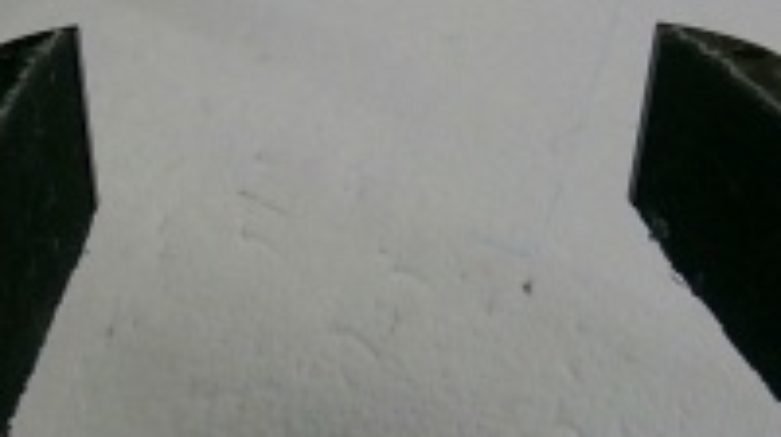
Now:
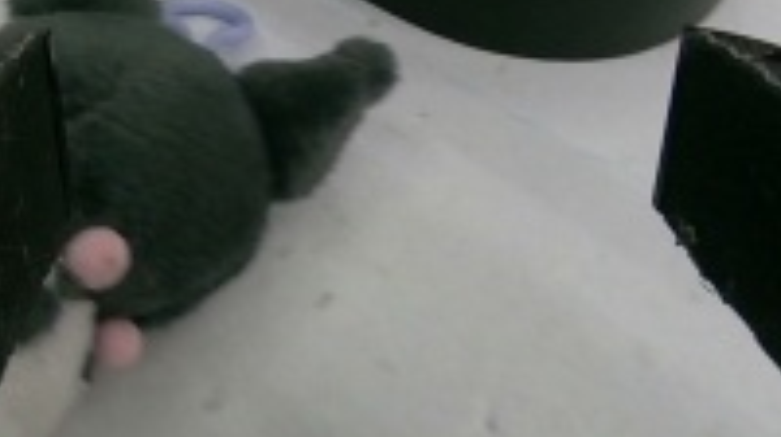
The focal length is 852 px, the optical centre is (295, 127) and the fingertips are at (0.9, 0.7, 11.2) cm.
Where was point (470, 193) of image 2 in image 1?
[72, 10]
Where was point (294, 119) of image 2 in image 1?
out of view
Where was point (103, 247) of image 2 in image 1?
out of view
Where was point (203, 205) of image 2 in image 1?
out of view
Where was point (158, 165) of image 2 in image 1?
out of view
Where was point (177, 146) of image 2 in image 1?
out of view
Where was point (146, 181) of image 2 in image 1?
out of view
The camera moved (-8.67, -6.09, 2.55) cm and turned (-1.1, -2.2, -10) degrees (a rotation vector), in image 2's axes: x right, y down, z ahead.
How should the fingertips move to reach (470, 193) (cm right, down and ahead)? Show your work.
Same point in image 1: (72, 10)
Lens distortion: small
With the camera's turn undone = (72, 10) rotated by (1.1, 2.2, 10) degrees = (131, -39)
Disparity in x = 131 - 470 = -339 px
Pixels from centre = 131 - 295 = -164 px
Depth = (focal length * move right - pixels from centre * move ahead) / disparity = (852 * (-8.67) - (-164) * 2.55) / (-339) = (-7386.84 - (-418.2)) / (-339) = -6968.64 / (-339) = 20.6 cm
Right of the camera = (x - centre x) * depth / focal length = (470 - 295) * 20.6 / 852 = 4.2 cm
Down from the camera = (y - centre y) * depth / focal length = (193 - 127) * 20.6 / 852 = 1.6 cm
Offset = (right, down, depth) - fingertips = (4.2, 1.6, 20.6) - (0.9, 0.7, 11.2) = (3.3, 0.9, 9.4) cm
If I closed now, would that point be between the fingertips? no
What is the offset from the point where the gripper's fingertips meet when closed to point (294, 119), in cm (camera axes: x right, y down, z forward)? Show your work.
Same point in image 1: out of view, so can't triangulate
Depth by eye: about 17.1 cm
Right of the camera = (x - centre x) * depth / focal length = (294 - 295) * 17.1 / 852 = 0.0 cm
Down from the camera = (y - centre y) * depth / focal length = (119 - 127) * 17.1 / 852 = -0.2 cm
Offset = (right, down, depth) - fingertips = (0.0, -0.2, 17.1) - (0.9, 0.7, 11.2) = (-0.9, -0.9, 5.9) cm
If I closed now, would that point be between the fingertips? no
